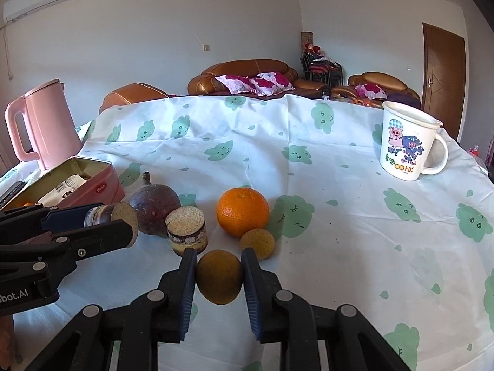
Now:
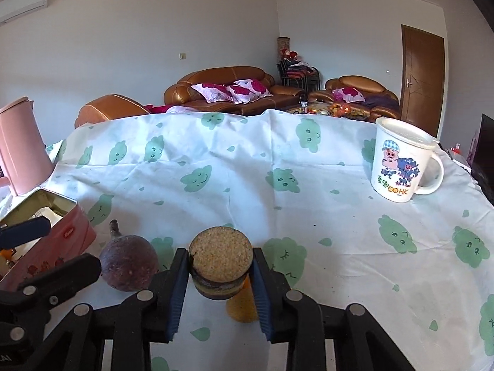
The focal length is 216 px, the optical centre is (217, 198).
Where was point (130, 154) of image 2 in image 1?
[157, 132]
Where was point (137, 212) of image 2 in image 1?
[163, 176]
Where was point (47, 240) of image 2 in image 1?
[80, 193]
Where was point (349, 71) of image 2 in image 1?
[372, 68]
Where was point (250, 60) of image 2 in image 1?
[273, 54]
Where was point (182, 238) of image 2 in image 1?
[204, 195]
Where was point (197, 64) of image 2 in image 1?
[221, 56]
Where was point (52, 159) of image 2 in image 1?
[81, 138]
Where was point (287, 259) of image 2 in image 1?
[296, 212]
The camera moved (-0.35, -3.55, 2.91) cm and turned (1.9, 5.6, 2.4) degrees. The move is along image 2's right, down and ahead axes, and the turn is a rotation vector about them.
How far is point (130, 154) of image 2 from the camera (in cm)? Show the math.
Match in image 1: (157, 132)
Lens distortion: too large to triangulate
Depth ≈ 40.8 cm
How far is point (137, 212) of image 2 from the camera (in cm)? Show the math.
Match in image 1: (163, 176)
Lens distortion: small
With the camera's turn undone = (163, 176) rotated by (-1.9, -5.6, -2.4) degrees = (139, 185)
Disparity in y = 185 - 212 = -27 px
Pixels from centre = 185 - 198 = -13 px
Depth = (focal length × move down - pixels from centre × move ahead) / disparity = (216 × (-3.55) - (-13) × 2.91) / (-27) = (-766.8 - (-37.83)) / (-27) = -728.97 / (-27) = 27.0 cm
